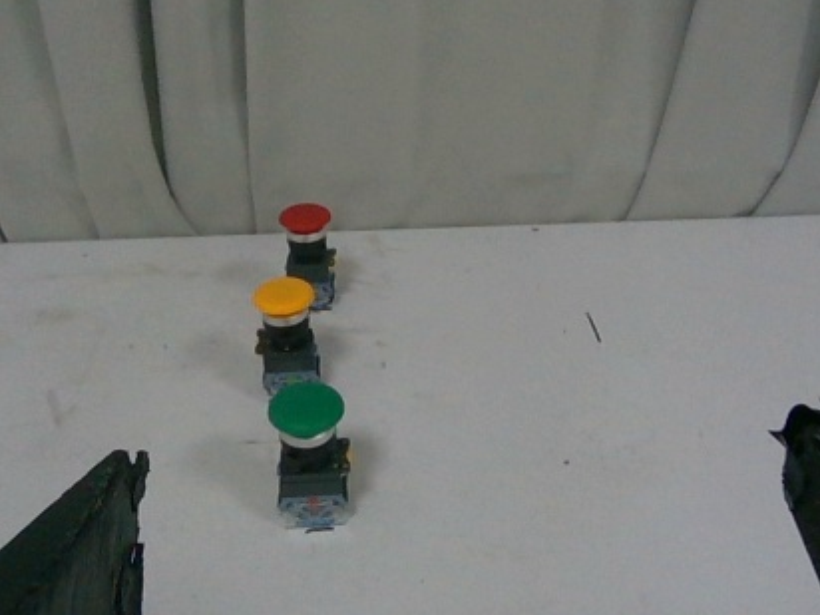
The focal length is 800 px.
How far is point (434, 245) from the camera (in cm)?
69.2
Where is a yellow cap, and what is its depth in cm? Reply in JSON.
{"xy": [283, 295], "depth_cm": 48.7}
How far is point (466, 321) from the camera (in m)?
0.592
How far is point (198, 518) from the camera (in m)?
0.435
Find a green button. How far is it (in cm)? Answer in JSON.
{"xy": [307, 410], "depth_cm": 39.6}
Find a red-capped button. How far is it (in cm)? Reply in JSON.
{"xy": [301, 217], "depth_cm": 58.3}
